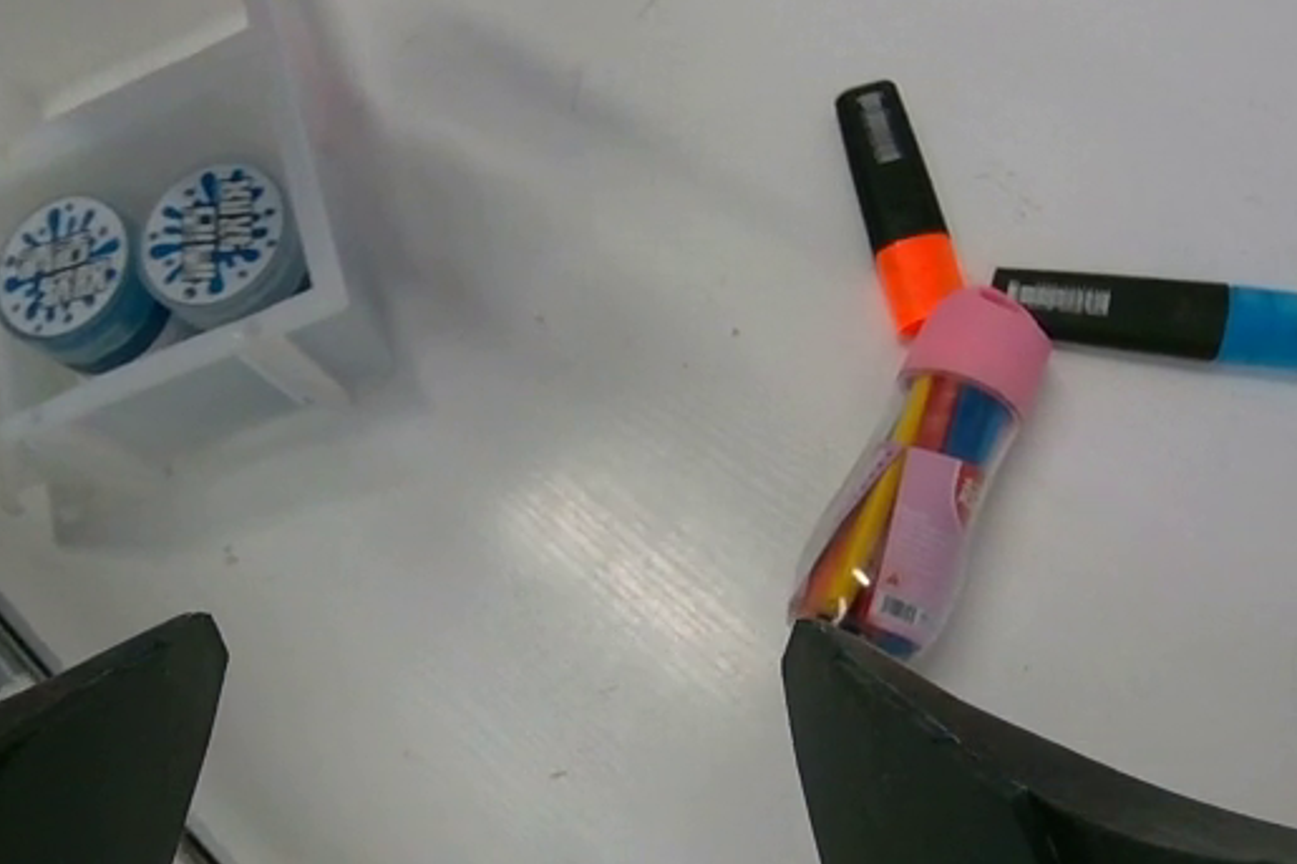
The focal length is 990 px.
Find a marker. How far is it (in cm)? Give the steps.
Location: (902, 217)
Endpoints: (864, 217), (936, 196)
Size in pixels = √((936 - 864)² + (217 - 196)²) = 75 px
Physical size ≈ 2.6 cm
Depth = focal length × physical size / size in pixels = 990 × 2.6 / 75 = 34.3 cm
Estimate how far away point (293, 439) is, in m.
0.416
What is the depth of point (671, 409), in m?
0.379
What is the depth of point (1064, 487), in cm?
33.8
